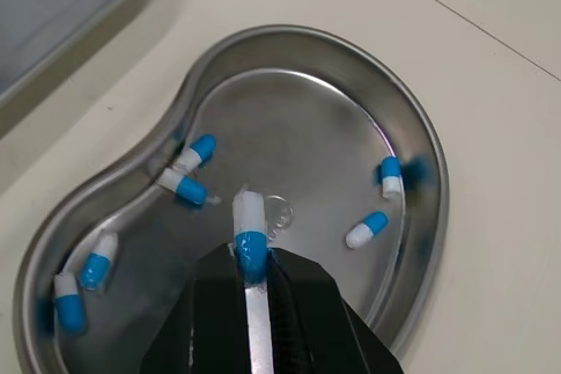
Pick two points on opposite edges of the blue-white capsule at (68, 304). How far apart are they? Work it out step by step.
Physical size: about 2.0 cm
Edges: (62, 272), (75, 334)
Size in the image = sqrt((75 - 62)^2 + (334 - 272)^2) = 63 px
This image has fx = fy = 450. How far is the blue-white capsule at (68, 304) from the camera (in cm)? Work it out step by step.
Depth = focal length * physical size / size in the image = 450 * 2.0 / 63 = 14.3 cm
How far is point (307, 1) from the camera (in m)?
0.233
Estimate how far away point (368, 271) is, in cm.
17.3
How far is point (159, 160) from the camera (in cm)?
16.3
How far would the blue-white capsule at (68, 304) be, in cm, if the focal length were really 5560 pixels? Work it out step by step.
Depth = focal length * physical size / size in the image = 5560 * 2.0 / 63 = 176.5 cm
